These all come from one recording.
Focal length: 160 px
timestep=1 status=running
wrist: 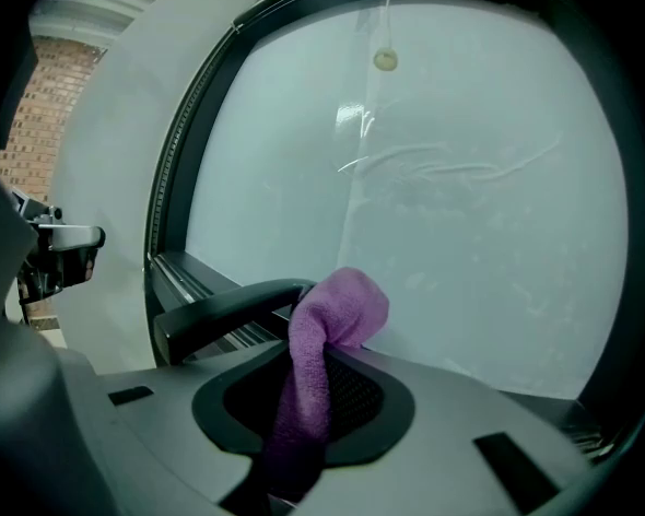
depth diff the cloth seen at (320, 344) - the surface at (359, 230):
-67 millimeters
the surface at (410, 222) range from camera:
145 millimeters
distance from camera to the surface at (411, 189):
143 millimeters
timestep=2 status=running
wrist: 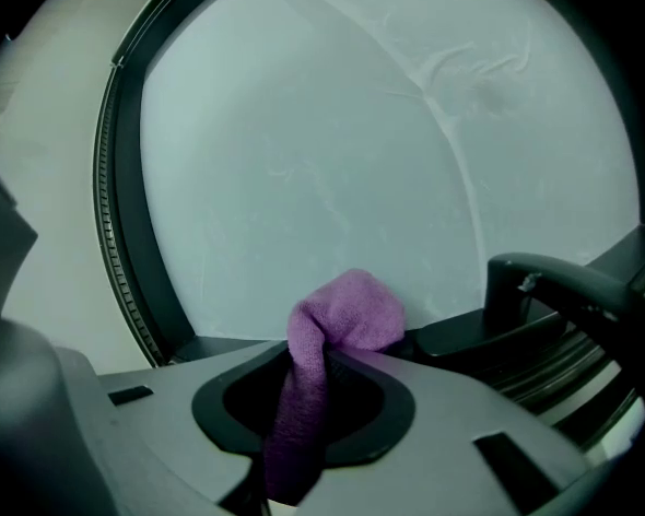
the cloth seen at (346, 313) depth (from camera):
103 millimeters
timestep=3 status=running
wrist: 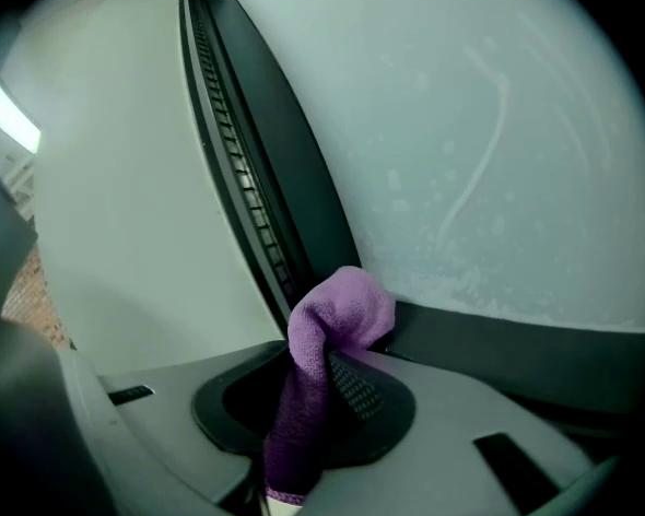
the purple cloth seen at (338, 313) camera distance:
106 millimeters
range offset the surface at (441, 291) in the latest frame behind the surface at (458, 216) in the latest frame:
22 millimeters
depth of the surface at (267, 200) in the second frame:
132 millimeters
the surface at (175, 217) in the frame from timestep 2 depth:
176 millimeters
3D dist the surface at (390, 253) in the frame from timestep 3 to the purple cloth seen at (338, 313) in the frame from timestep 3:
56 millimeters
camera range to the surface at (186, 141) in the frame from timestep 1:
274 millimeters
